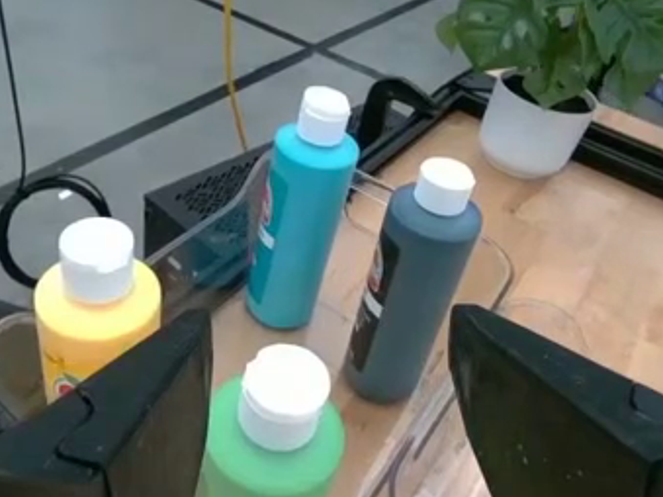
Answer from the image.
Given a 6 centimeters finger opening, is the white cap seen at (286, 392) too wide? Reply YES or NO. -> NO
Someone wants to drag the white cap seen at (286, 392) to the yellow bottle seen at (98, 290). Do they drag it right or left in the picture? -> left
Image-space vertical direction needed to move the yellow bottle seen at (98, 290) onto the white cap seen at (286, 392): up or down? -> down
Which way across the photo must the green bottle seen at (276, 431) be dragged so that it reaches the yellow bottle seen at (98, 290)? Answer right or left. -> left
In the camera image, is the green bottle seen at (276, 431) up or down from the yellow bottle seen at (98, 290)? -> down
